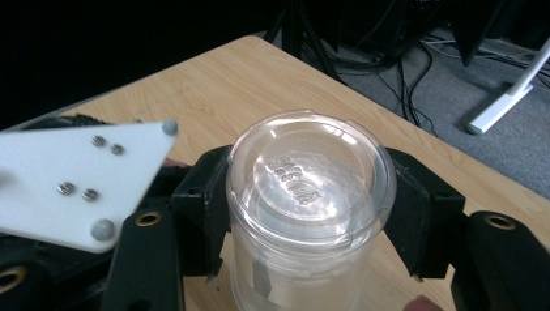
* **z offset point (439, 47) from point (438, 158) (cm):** 132.0
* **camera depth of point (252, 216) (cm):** 8.0
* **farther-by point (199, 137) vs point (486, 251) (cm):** 32.8
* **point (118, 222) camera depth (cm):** 9.2
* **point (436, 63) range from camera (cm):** 156.1
